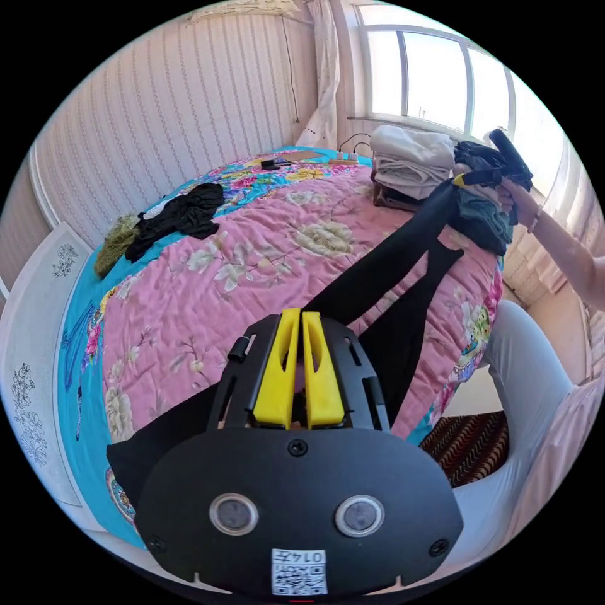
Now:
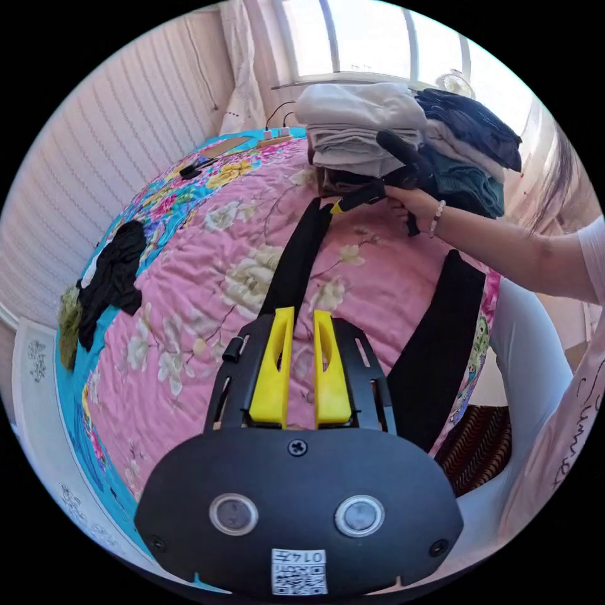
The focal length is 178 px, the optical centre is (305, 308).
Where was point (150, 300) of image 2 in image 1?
[227, 230]
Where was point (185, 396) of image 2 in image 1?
[237, 292]
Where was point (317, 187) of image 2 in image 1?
[373, 199]
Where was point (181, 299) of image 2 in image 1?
[257, 234]
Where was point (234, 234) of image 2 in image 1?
[308, 209]
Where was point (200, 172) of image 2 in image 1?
[279, 168]
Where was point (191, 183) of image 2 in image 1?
[271, 173]
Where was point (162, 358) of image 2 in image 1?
[225, 267]
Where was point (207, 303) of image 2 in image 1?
[278, 240]
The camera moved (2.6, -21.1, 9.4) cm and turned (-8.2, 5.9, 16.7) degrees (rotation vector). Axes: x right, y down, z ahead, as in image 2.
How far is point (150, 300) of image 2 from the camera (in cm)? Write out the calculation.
Match in image 1: (227, 230)
Lens distortion: too large to triangulate
Estimated depth ≈ 36.0 cm
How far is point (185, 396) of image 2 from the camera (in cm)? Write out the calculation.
Match in image 1: (237, 292)
Lens distortion: too large to triangulate
Estimated depth ≈ 27.9 cm
